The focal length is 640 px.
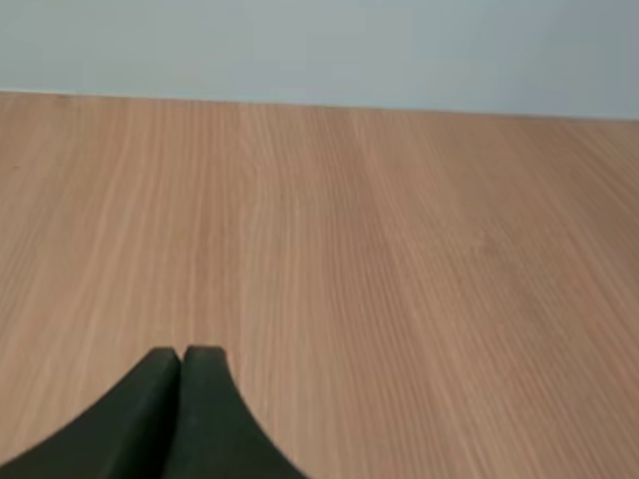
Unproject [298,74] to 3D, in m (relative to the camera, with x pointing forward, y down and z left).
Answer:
(0.473, -0.124, 0.016)

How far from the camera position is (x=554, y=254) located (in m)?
0.379

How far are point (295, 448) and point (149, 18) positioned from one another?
1.030 ft

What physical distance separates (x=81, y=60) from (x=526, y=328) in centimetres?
34.5

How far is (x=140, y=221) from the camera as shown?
353 millimetres

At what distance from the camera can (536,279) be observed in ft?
1.184

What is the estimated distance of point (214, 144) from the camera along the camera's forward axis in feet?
1.400

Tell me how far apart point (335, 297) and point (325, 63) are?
0.704ft

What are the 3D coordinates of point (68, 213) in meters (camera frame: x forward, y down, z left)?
(0.350, -0.015, 0.142)

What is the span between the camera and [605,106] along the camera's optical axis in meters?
0.525

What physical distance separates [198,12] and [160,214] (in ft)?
0.533

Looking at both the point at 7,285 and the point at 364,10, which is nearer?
the point at 7,285

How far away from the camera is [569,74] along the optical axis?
0.503 m

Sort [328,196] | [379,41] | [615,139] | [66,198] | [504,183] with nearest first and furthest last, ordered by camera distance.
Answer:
[66,198]
[328,196]
[504,183]
[379,41]
[615,139]

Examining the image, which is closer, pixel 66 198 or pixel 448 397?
pixel 448 397

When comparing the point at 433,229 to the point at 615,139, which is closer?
the point at 433,229

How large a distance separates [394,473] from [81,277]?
17.4 cm

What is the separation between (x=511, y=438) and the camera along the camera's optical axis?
27.6 cm

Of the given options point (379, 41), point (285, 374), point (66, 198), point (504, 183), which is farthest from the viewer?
point (379, 41)

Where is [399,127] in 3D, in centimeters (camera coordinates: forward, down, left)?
(47.7, -8.4, -5.8)

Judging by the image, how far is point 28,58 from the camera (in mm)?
438

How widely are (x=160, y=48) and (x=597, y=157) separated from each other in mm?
326

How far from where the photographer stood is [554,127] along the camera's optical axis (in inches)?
19.95
